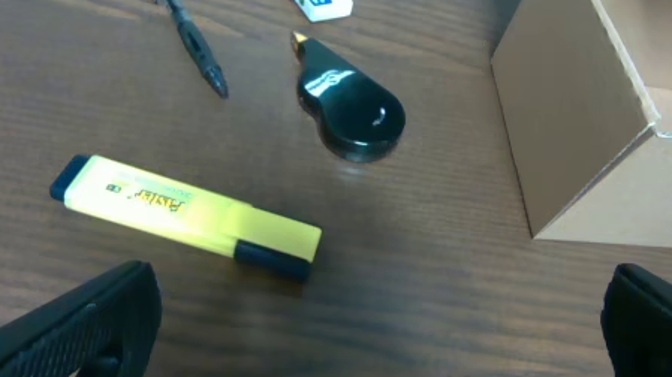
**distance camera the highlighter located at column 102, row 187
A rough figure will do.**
The distance between the lens and the highlighter located at column 102, row 187 is 21 cm.

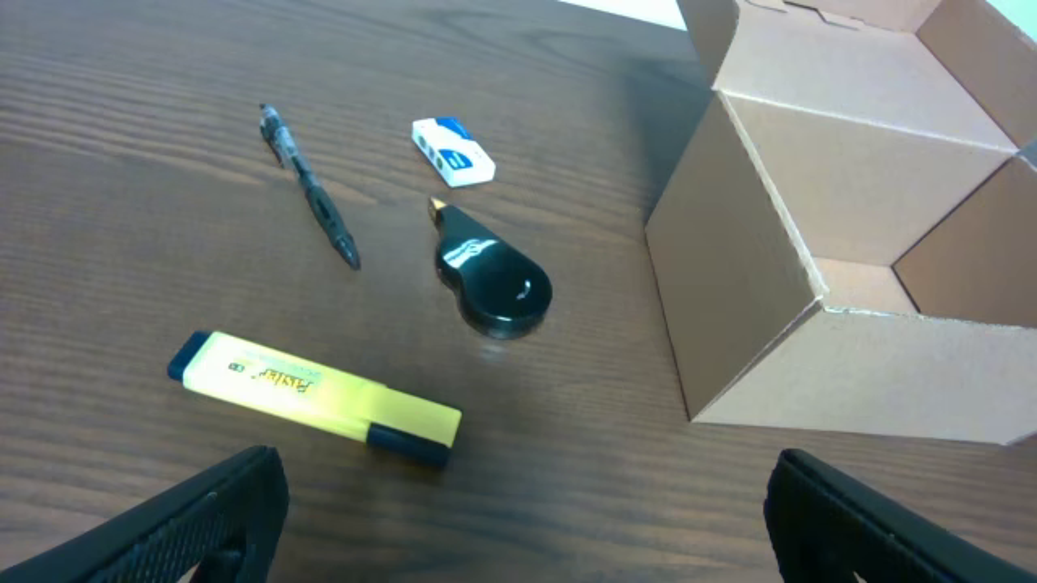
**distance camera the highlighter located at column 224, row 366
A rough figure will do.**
The distance between the lens and the highlighter located at column 224, row 366 is 21 cm.

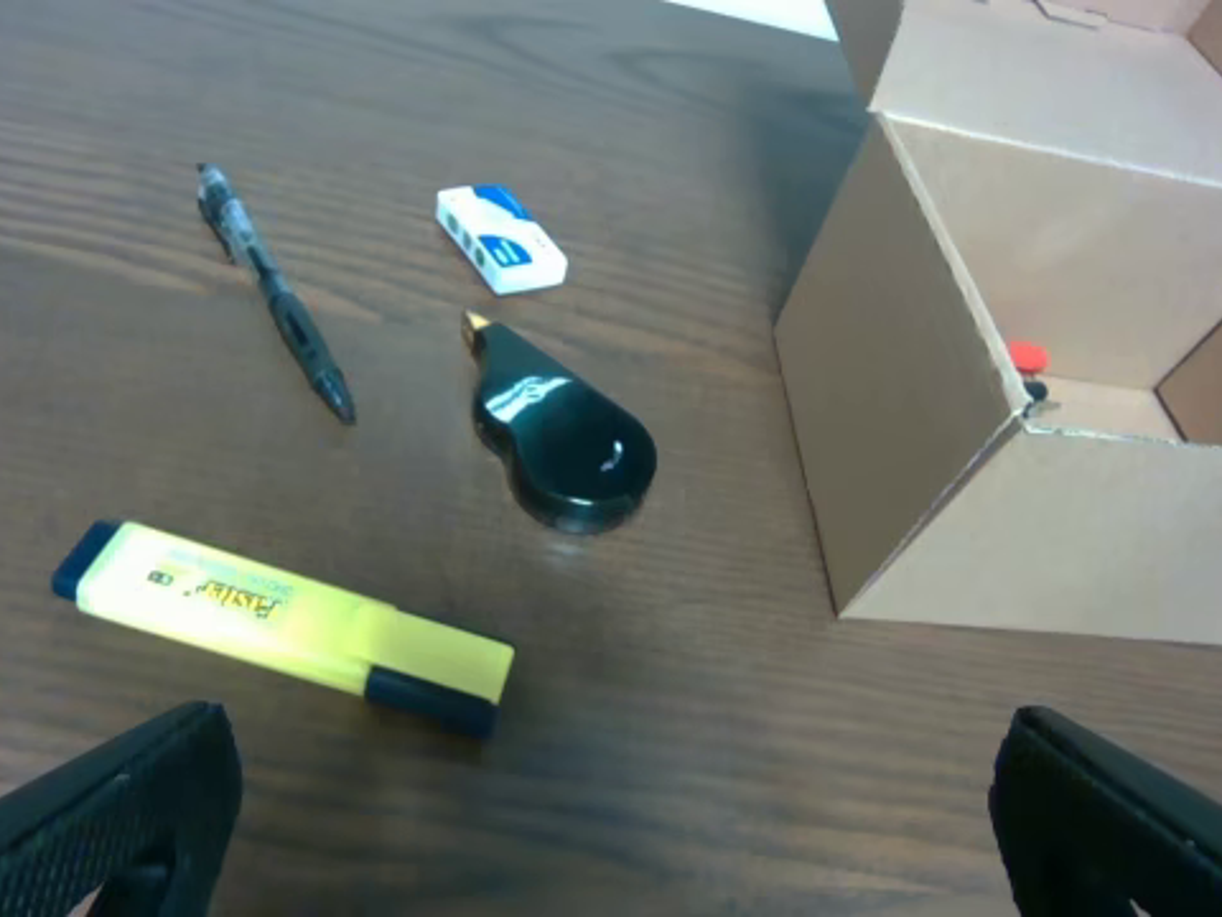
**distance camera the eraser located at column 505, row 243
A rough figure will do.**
The distance between the lens and the eraser located at column 505, row 243 is 32 cm.

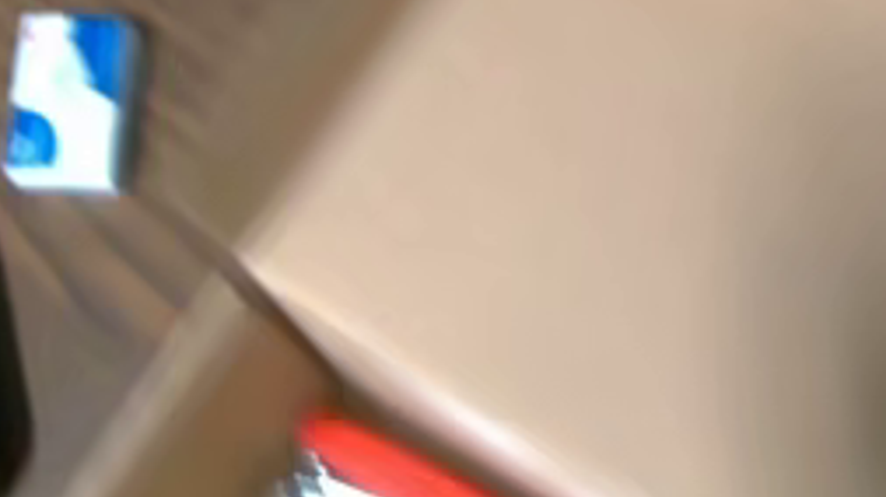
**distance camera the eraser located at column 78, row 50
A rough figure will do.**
The distance between the lens and the eraser located at column 78, row 50 is 34 cm.

